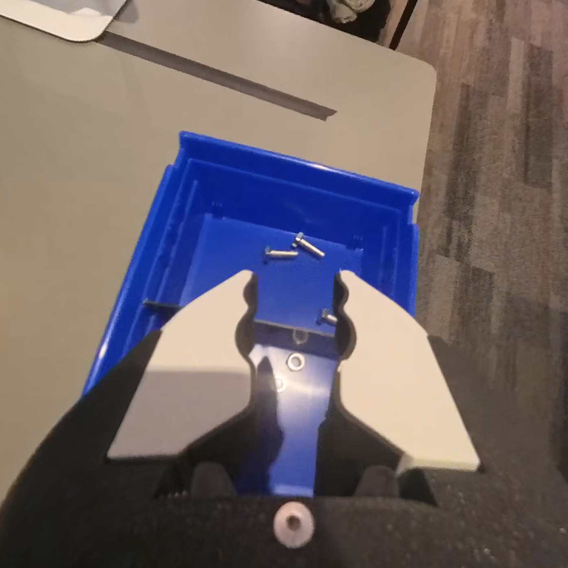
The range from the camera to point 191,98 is 42.7 cm.
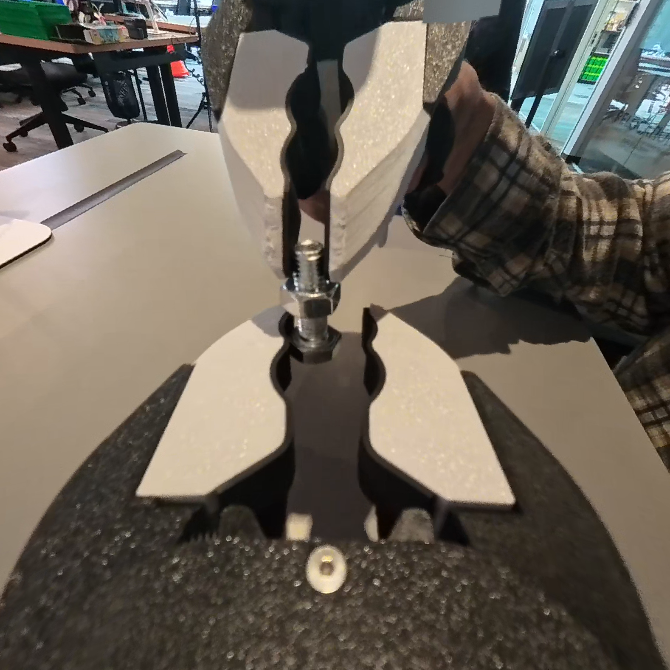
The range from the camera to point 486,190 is 23.0 cm.
